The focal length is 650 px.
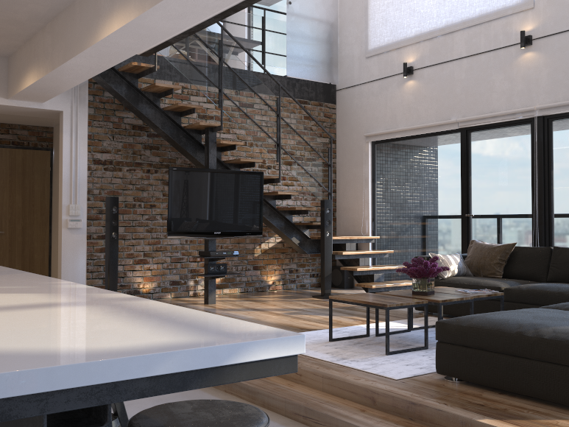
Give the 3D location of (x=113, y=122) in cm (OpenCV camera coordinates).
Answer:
(-198, -105, 758)

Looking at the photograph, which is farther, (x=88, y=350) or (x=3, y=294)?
(x=3, y=294)

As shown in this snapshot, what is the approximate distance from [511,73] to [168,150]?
13.4 ft

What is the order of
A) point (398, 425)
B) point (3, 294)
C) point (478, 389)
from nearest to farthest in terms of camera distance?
point (3, 294)
point (398, 425)
point (478, 389)

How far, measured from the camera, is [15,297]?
72.1 inches

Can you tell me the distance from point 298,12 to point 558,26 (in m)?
3.68

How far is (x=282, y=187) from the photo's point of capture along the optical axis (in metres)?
8.97

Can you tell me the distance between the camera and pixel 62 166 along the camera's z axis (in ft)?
23.8

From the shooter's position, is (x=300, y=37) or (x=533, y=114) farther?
(x=300, y=37)

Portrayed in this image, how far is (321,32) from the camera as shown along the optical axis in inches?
367

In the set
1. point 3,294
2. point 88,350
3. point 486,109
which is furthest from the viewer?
point 486,109

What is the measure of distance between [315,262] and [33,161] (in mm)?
4072

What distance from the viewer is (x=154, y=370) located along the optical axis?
1034mm

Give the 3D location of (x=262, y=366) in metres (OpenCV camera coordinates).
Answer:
(-0.04, 0.27, 1.16)

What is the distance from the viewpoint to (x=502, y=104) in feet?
23.7

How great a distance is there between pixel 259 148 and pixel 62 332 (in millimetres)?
7599

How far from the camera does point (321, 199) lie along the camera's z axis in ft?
26.5

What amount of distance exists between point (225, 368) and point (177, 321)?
0.28 metres

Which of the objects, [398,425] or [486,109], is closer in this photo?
[398,425]

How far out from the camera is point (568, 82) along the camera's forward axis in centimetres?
657

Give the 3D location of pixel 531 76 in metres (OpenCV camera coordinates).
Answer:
(2.64, -1.46, 6.92)

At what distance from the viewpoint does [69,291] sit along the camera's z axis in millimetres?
1988

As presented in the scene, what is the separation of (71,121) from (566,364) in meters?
5.86
